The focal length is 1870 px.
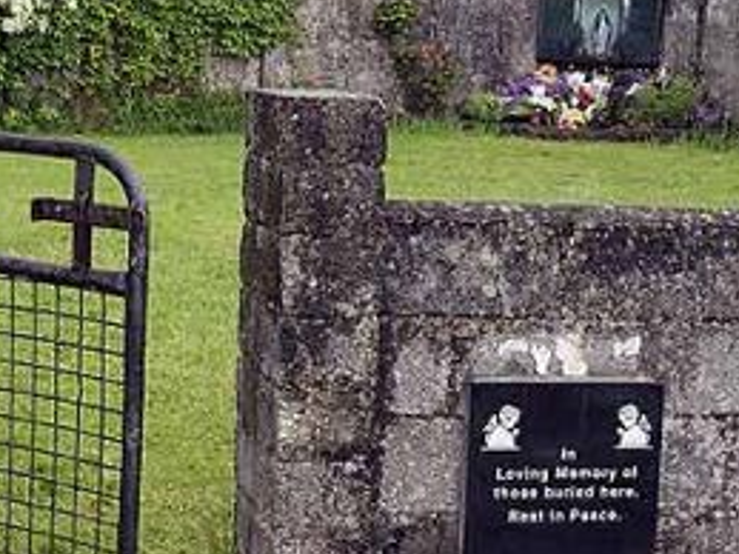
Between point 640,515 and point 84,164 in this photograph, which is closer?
point 84,164

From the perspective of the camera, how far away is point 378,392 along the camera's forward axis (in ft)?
14.9

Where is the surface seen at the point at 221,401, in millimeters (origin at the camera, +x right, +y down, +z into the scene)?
(-575, 480, 7201)

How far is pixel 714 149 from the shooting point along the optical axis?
19.6 metres

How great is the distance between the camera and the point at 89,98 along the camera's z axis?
63.2 ft

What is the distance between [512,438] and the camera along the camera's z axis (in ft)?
15.0

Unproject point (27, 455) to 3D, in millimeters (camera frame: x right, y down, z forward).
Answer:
(-1153, 600, 6234)

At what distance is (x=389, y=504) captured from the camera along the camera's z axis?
4585 mm

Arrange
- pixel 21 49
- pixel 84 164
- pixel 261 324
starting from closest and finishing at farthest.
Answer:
1. pixel 84 164
2. pixel 261 324
3. pixel 21 49

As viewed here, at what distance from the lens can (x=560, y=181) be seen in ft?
51.4

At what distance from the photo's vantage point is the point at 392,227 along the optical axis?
448 centimetres

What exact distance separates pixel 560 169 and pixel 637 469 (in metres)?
12.2

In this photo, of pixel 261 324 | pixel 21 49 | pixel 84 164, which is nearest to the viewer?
pixel 84 164

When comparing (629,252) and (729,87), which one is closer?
(629,252)

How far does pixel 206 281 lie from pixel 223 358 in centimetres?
185

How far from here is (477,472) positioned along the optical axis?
15.0 feet

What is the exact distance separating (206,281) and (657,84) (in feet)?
40.4

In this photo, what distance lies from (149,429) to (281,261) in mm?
2493

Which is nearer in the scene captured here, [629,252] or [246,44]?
[629,252]

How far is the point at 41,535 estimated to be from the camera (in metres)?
5.45

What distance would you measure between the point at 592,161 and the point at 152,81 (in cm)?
490

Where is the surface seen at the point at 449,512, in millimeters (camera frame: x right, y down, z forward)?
(196, 581, 4611)

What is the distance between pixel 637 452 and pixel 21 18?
14.4 meters
